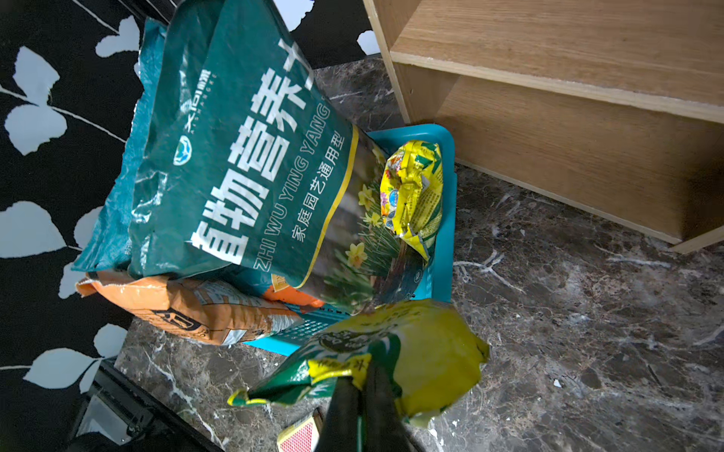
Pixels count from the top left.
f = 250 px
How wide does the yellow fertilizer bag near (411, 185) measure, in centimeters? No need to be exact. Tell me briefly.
To fit around the yellow fertilizer bag near (411, 185), the fingers should spread 5 cm.

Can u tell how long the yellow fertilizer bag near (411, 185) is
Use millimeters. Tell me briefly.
The longest measurement of the yellow fertilizer bag near (411, 185) is around 93 mm.

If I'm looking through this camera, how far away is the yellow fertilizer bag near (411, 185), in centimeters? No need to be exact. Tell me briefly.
In camera coordinates, the yellow fertilizer bag near (411, 185) has a depth of 21 cm.

